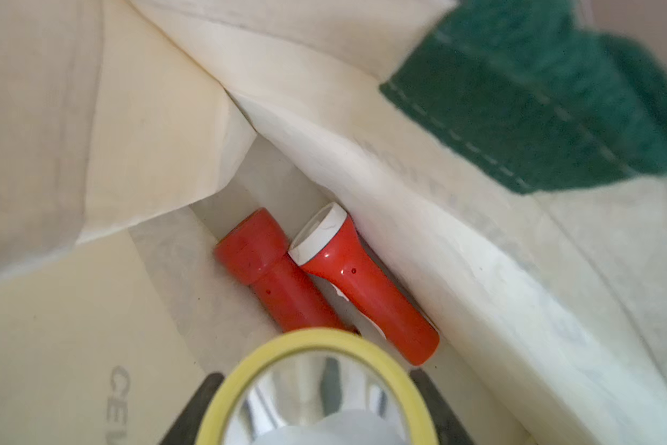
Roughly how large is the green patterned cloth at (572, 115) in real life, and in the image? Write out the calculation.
Real span: about 3.8 cm
Edges: (439, 23), (657, 174)
Apparent span = sqrt((657 - 439)^2 + (174 - 23)^2) = 265 px
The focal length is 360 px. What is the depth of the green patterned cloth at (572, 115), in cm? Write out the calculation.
Depth = focal length * real span / apparent span = 360 * 3.8 / 265 = 5.2 cm
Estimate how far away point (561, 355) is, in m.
0.127
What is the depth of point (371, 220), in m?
0.223
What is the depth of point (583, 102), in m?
0.052
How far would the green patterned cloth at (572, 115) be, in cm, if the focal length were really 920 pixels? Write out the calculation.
Depth = focal length * real span / apparent span = 920 * 3.8 / 265 = 13.2 cm
